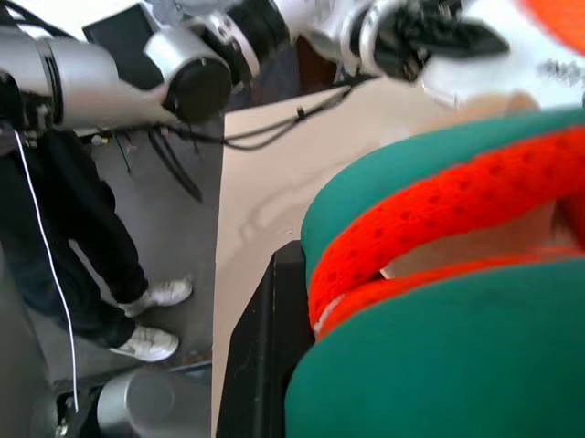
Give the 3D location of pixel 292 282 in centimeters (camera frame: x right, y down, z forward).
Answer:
(0.1, 1.2, 7.1)

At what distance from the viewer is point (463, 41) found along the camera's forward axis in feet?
0.79

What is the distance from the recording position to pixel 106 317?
37.56 inches

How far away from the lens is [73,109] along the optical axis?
0.26 metres

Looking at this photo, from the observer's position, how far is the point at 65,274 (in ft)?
2.76

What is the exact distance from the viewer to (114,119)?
0.906 ft

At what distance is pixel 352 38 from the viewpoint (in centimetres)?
30.2

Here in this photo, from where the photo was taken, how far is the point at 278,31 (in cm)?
30.3

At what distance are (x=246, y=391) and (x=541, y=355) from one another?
0.151 feet

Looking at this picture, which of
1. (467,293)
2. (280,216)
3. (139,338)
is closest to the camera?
(467,293)

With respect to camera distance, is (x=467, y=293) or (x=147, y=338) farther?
(x=147, y=338)

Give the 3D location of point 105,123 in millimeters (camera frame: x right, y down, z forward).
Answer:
(-141, -74, 278)

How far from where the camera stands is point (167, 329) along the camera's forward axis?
3.576 feet

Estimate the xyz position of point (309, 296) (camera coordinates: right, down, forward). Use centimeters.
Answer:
(0.4, 1.4, 6.6)

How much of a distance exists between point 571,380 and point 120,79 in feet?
0.98

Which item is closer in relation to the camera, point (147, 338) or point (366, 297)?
point (366, 297)

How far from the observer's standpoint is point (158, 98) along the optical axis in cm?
28.1

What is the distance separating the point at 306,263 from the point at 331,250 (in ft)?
0.04

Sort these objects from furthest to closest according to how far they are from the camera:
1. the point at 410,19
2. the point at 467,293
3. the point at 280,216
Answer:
the point at 280,216, the point at 410,19, the point at 467,293

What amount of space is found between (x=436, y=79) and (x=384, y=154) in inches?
8.86

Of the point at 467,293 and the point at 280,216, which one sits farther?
the point at 280,216

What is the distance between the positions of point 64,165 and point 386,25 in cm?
81.9
